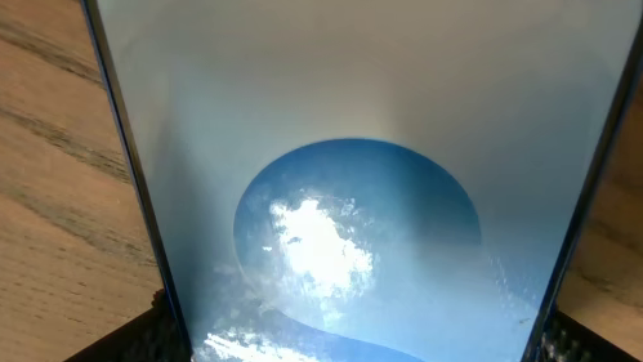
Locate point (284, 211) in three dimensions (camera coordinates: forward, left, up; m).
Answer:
(0.075, 0.006, -0.005)

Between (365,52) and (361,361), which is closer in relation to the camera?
(365,52)

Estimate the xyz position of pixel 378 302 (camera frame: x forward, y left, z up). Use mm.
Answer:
(82, -11, -24)

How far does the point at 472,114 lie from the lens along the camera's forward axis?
64 millimetres

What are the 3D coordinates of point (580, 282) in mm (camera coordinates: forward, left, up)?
(83, -54, -21)

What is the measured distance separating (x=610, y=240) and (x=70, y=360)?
0.10 metres

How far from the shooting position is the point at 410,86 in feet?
0.21

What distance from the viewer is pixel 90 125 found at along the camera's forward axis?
0.247 feet

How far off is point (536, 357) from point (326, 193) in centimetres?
5.9

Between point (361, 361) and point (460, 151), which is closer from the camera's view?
point (460, 151)

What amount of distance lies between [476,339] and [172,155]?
6.9 cm

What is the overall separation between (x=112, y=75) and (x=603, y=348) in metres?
0.09

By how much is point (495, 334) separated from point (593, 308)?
0.080 ft

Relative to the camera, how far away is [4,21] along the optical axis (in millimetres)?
67

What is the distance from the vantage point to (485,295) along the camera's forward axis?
7.9 centimetres

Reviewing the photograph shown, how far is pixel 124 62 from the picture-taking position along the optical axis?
67mm

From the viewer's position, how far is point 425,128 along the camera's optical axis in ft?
0.21

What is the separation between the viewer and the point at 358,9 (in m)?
0.06

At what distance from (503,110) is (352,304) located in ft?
0.15

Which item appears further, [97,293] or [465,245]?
[97,293]

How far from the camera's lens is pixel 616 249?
0.08 m
